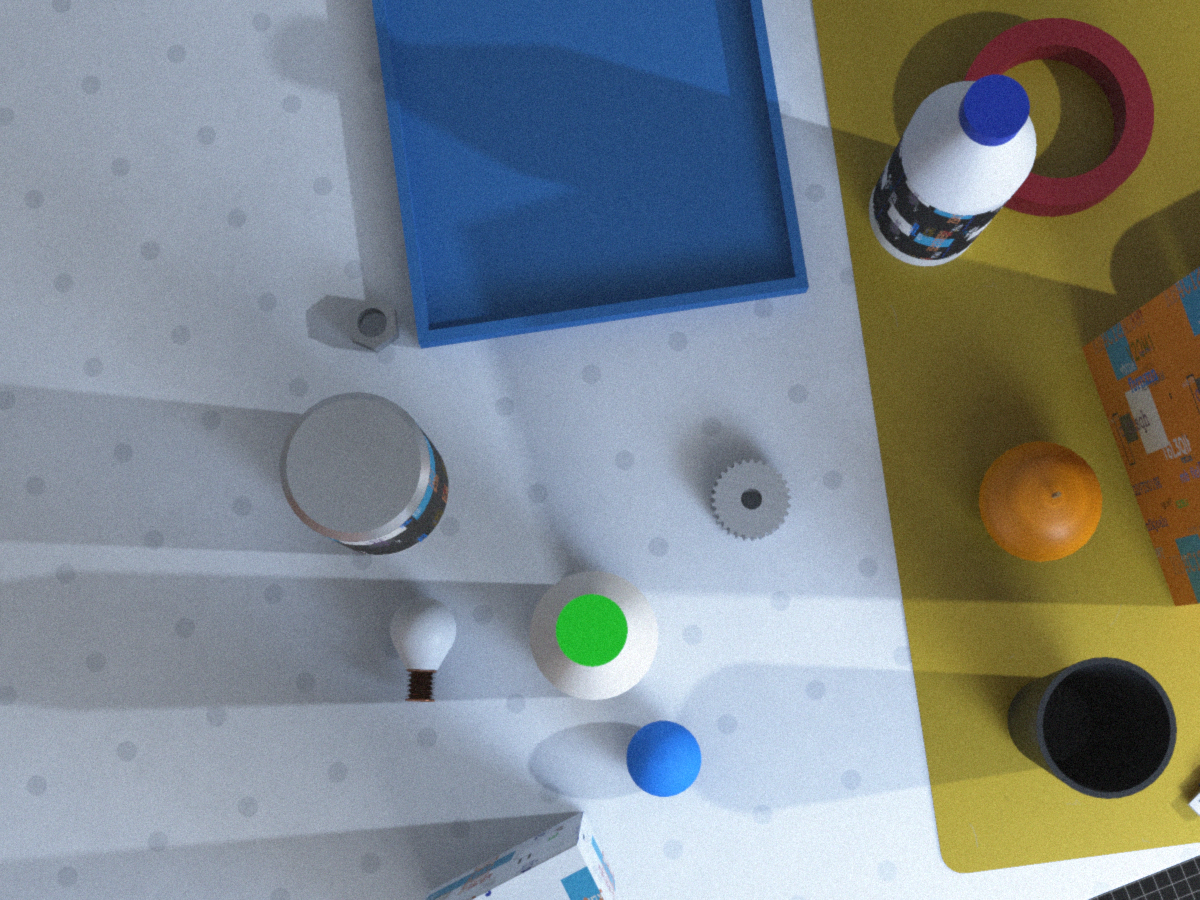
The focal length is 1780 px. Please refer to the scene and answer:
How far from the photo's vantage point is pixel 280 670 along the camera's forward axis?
96.4cm

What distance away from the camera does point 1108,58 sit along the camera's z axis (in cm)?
97.9

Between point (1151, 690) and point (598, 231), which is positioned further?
point (598, 231)

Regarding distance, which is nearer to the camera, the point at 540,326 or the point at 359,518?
the point at 359,518

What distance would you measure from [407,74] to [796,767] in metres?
0.442

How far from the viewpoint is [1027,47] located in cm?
98.0

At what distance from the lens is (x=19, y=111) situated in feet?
3.295

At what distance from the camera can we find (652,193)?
3.259ft

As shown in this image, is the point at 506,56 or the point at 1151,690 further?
the point at 506,56

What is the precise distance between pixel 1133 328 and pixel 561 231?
1.023 feet

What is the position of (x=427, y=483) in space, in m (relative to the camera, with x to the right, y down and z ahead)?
(-0.085, 0.016, 0.870)

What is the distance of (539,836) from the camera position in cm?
93.2

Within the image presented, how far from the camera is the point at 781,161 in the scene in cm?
98.2

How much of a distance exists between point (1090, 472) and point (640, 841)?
1.010 ft

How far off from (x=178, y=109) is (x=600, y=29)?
0.243 m

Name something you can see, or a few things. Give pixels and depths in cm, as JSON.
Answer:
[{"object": "nut", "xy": [362, 313], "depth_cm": 97.8}, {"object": "ball", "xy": [663, 758], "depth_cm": 91.8}]

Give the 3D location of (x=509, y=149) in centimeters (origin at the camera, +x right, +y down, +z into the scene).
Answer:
(-5.1, -16.9, 99.7)

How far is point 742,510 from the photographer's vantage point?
95.6 centimetres
